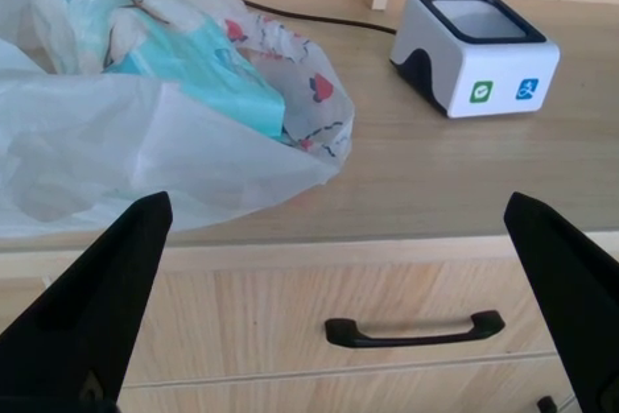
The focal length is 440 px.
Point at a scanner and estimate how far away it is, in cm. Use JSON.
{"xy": [477, 57], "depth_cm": 31.8}
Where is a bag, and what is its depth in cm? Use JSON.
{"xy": [85, 136], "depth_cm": 15.7}
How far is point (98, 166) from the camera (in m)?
0.163
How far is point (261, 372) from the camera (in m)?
0.332
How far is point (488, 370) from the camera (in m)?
0.375
